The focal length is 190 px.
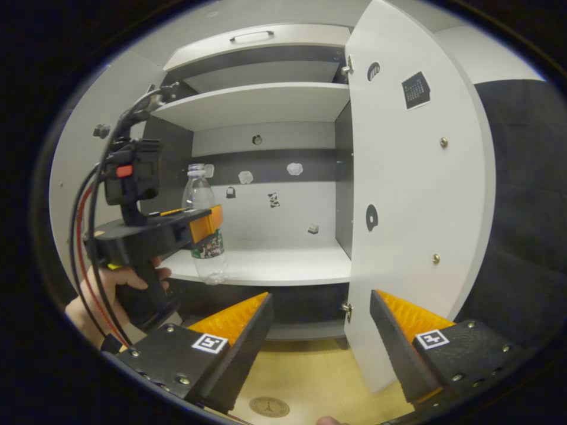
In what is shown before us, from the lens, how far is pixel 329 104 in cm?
40.4

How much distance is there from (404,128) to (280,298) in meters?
0.596

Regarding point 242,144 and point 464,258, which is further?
point 242,144

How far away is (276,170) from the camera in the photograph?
571mm

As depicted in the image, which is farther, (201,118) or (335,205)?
(335,205)

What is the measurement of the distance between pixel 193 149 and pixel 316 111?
41.8cm

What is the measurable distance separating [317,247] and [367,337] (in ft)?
1.057

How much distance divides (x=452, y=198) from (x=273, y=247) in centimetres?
48.7

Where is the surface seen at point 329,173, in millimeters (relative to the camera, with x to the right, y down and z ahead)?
(142, -141, 566)

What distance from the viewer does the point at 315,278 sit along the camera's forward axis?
33.7 cm

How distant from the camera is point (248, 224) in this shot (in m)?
0.595

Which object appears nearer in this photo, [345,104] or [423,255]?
[423,255]

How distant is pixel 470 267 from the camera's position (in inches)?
2.68

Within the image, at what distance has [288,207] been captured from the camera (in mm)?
587

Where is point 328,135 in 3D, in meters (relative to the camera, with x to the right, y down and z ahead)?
(0.134, -0.283, 0.548)

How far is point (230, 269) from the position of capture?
392 millimetres

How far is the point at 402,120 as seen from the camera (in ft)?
0.455
